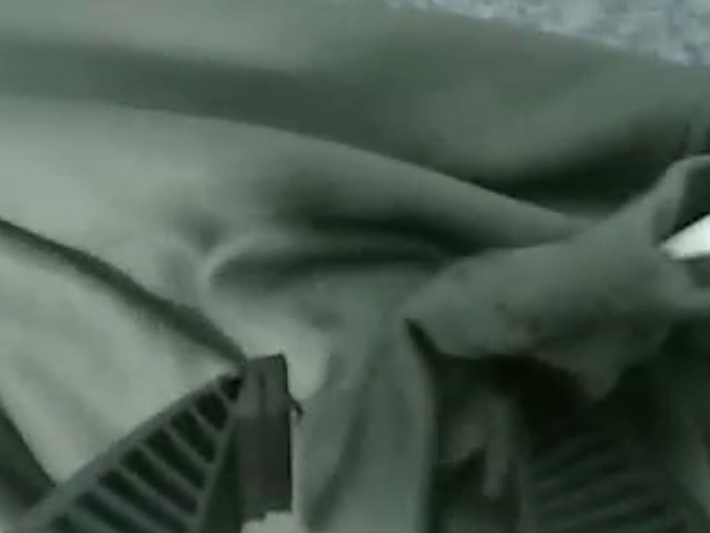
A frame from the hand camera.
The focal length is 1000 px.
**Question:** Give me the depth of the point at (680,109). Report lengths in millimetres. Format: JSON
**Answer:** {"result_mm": 134}

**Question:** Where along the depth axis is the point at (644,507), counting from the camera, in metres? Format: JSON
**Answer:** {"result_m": 0.101}

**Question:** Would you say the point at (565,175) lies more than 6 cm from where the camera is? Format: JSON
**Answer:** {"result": true}

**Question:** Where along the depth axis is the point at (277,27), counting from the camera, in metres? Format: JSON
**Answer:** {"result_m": 0.144}

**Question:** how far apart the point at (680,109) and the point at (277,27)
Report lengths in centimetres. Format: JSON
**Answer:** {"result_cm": 5.8}

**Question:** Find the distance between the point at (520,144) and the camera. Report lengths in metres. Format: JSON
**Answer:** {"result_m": 0.139}

